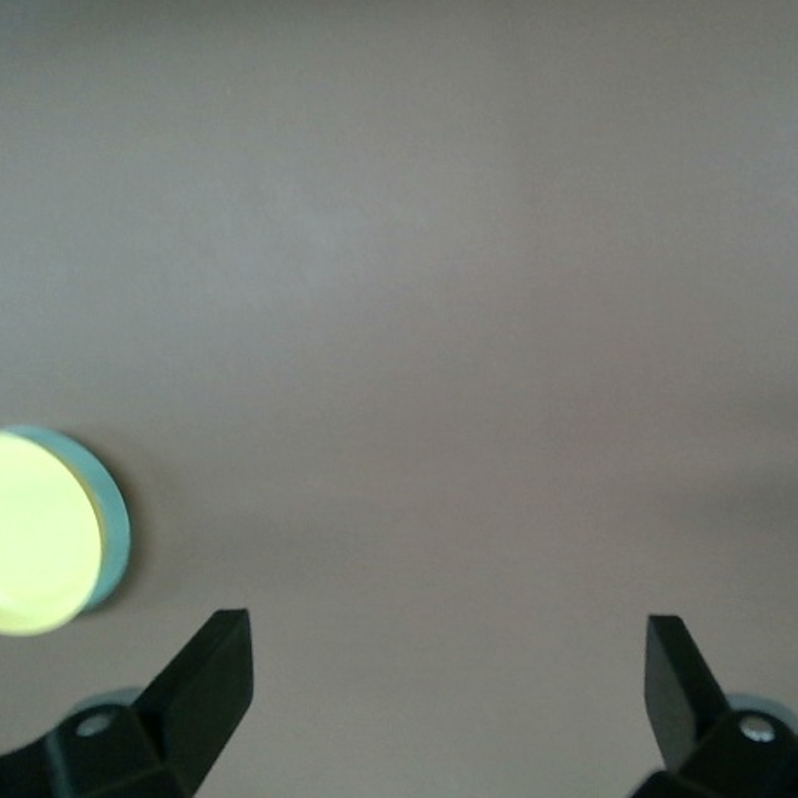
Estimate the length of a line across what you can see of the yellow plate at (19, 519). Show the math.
True size ≈ 18.5 cm
Edge pixels: (21, 438), (21, 634)
Apparent size = 634 - 438 = 196 px
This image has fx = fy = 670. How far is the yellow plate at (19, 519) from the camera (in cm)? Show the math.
Distance from the camera = focal length × true size / apparent size = 670 × 18.5 / 196 = 63.2 cm
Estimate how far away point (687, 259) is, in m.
0.528
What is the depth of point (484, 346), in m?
0.557
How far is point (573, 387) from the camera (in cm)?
55.4
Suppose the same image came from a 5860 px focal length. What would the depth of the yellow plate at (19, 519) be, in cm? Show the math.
Distance from the camera = focal length × true size / apparent size = 5860 × 18.5 / 196 = 553.1 cm
